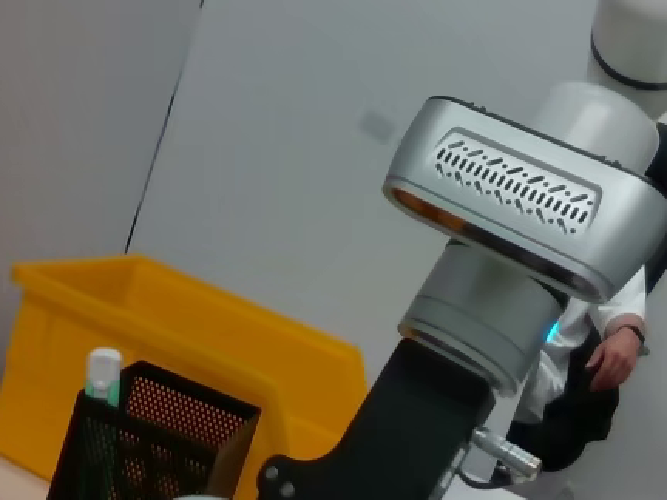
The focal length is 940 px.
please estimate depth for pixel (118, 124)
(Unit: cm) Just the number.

80.9

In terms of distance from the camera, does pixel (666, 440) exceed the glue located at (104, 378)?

Yes

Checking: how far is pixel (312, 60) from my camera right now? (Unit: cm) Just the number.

86.7

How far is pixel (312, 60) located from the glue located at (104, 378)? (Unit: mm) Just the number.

510

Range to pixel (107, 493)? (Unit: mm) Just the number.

424

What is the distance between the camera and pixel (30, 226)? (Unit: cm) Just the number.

73.1

